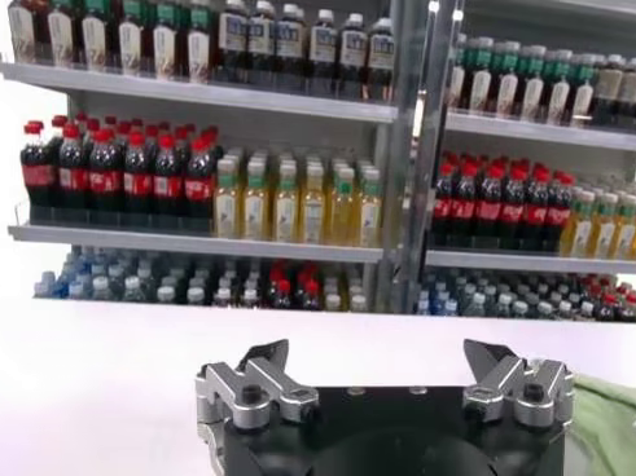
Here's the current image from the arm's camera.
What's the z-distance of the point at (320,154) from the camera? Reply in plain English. Close to 134.1 cm.
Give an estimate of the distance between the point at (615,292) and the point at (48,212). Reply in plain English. Somewhere around 160.1 cm.
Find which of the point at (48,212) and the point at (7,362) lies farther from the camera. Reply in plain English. The point at (48,212) sits farther back.
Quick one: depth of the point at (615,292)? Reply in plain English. It's about 125.8 cm away.
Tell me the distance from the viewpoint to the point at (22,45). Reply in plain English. The point at (22,45) sits about 98.7 cm away.
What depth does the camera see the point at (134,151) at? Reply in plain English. That's 103.8 cm.
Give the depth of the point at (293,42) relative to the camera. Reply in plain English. I'd estimate 101.8 cm.
